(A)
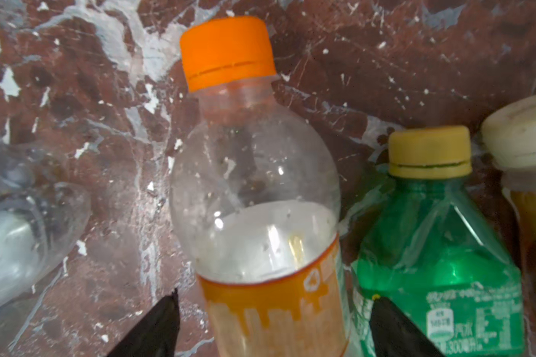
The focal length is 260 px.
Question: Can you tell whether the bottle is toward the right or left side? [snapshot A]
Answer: right

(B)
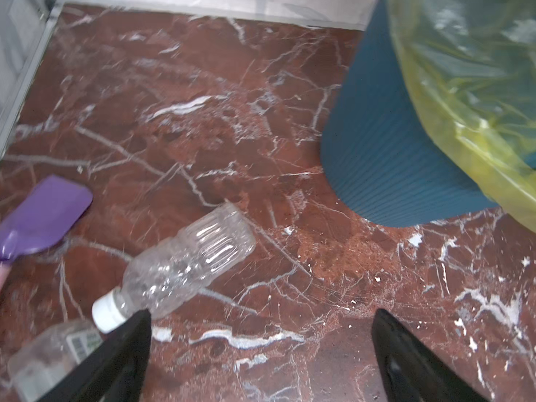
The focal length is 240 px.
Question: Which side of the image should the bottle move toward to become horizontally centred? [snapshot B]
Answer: right

